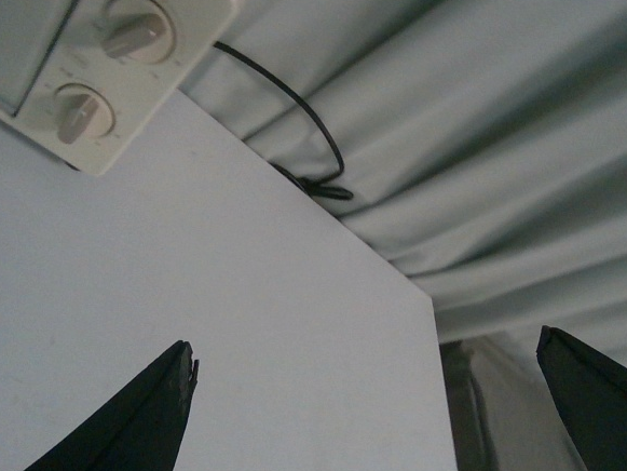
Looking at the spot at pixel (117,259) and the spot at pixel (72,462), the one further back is the spot at pixel (117,259).
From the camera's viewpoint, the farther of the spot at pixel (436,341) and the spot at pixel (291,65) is the spot at pixel (436,341).
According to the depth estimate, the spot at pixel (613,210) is 20.7 inches from the camera.
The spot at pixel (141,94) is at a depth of 10.4 inches.
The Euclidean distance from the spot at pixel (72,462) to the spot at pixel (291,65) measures 17.7 inches.
